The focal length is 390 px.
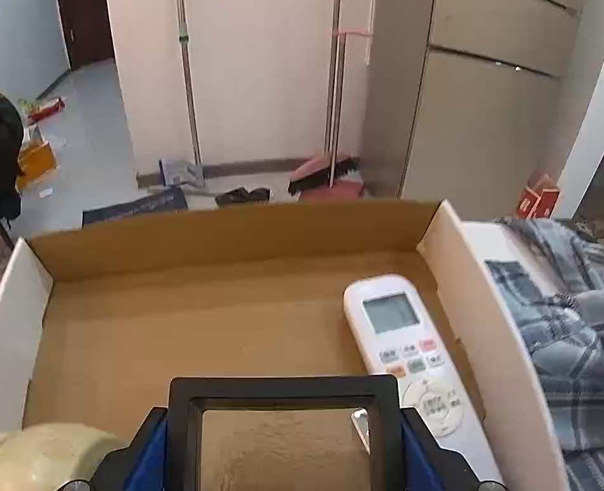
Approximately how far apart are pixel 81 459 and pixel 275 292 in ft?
0.44

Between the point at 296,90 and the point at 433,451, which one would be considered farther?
the point at 296,90

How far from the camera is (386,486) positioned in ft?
0.28

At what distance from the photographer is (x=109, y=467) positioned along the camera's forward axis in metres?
0.07

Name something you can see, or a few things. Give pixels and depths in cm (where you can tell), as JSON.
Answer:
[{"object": "box", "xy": [222, 290], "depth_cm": 20.4}, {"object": "black-framed magnifier", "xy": [285, 486]}]

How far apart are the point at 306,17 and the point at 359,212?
1.30 metres

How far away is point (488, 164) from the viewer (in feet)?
3.94

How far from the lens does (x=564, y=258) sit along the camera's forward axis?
245 mm

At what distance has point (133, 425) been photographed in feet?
0.49

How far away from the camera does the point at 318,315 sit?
0.20m

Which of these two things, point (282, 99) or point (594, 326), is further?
point (282, 99)

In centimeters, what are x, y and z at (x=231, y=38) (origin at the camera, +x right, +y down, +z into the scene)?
(-23.6, -75.0, 123.2)

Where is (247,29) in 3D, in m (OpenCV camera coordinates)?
(-0.180, -0.780, 1.223)

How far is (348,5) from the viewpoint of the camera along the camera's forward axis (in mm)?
1212

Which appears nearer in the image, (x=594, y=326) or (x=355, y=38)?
(x=594, y=326)

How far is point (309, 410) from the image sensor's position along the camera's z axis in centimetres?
10.0

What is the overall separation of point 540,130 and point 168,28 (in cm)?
131.4

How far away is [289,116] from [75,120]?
167.3 centimetres
